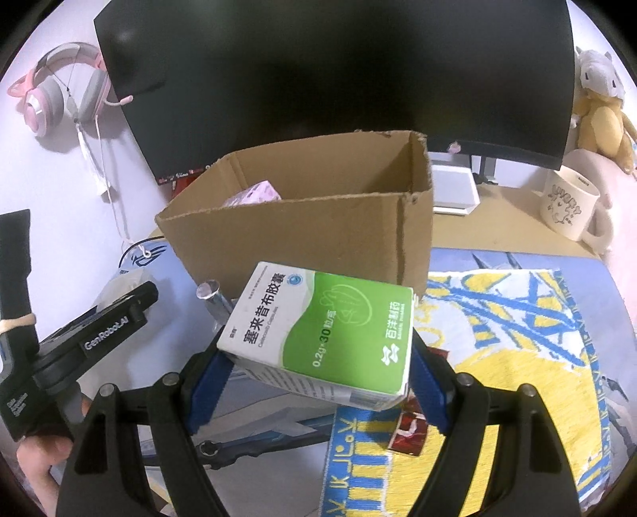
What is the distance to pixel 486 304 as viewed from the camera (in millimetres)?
183

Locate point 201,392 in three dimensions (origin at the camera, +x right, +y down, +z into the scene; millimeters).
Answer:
(-41, 45, 71)

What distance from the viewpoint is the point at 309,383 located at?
0.09 metres

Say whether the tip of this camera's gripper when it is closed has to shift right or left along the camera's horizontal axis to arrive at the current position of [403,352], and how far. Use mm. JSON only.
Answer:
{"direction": "right", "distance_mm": 31}

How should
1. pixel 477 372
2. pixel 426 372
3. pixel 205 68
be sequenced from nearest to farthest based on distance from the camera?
pixel 426 372, pixel 477 372, pixel 205 68

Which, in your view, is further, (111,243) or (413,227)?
(111,243)

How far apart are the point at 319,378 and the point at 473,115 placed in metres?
0.28

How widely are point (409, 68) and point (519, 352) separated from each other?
0.28 meters

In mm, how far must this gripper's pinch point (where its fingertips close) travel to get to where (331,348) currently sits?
42

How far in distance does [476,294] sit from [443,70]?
0.22 m

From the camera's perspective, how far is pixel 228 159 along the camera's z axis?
0.943 ft

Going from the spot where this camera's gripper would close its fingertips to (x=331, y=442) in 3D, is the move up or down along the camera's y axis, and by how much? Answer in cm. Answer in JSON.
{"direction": "down", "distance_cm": 8.2}

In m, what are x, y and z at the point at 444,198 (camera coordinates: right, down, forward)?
(0.161, -0.084, 0.276)

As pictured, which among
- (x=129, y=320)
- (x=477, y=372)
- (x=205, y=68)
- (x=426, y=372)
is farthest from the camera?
(x=205, y=68)

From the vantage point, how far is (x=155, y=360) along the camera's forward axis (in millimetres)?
198

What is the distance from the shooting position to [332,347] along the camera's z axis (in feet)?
0.29

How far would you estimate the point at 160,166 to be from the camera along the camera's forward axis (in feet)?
1.04

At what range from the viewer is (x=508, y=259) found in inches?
8.50

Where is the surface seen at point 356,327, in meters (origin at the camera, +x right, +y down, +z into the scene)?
(0.015, 0.024, 0.092)

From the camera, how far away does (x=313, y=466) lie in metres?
0.12

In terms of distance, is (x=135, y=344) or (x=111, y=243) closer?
(x=135, y=344)

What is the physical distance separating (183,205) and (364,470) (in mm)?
281

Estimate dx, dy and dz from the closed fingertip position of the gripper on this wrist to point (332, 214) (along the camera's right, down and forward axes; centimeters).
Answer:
(0.7, -6.5, 0.9)

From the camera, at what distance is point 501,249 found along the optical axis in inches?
9.01

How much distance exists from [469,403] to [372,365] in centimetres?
3.8

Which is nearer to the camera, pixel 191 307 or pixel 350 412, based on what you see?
pixel 350 412

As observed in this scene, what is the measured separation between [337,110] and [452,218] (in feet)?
0.65
